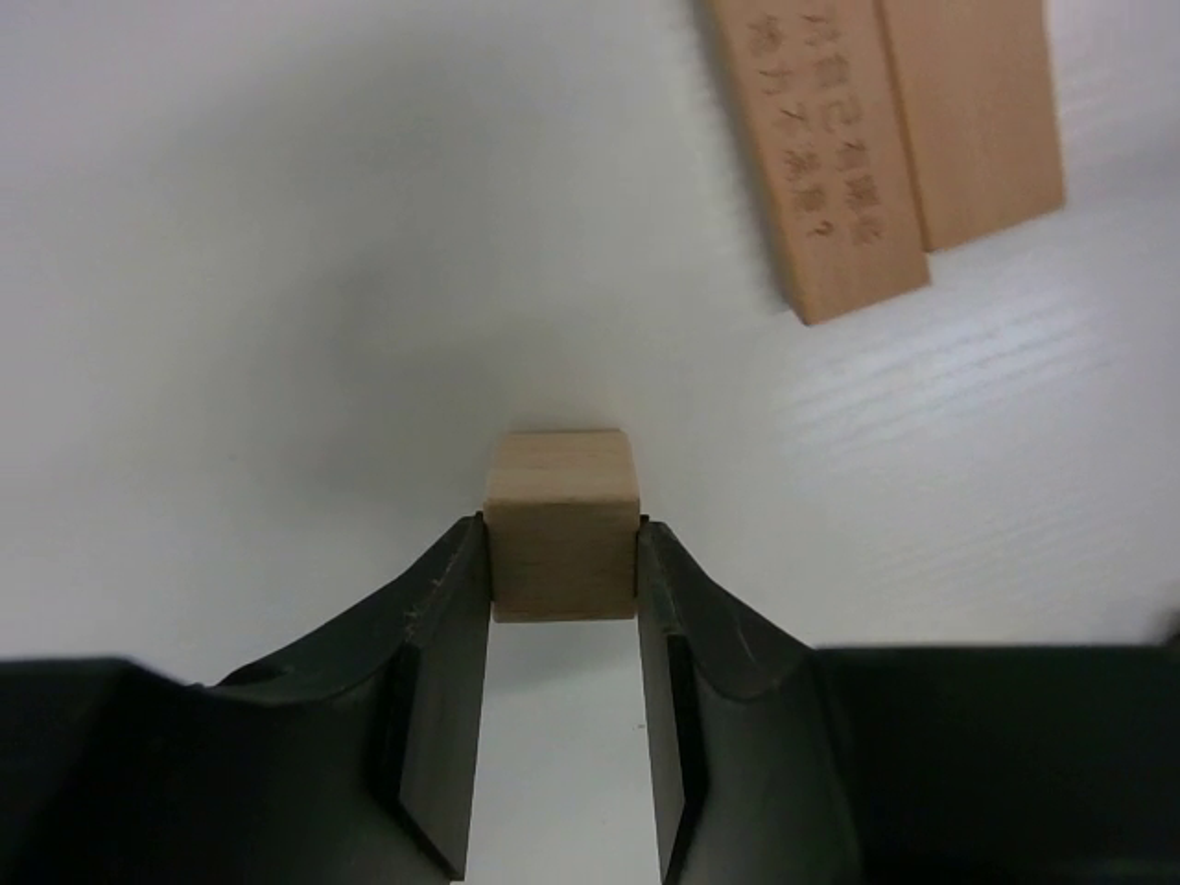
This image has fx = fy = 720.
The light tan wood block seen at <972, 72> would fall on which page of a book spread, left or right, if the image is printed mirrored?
Left
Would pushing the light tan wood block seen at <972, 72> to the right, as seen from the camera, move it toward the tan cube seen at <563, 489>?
No
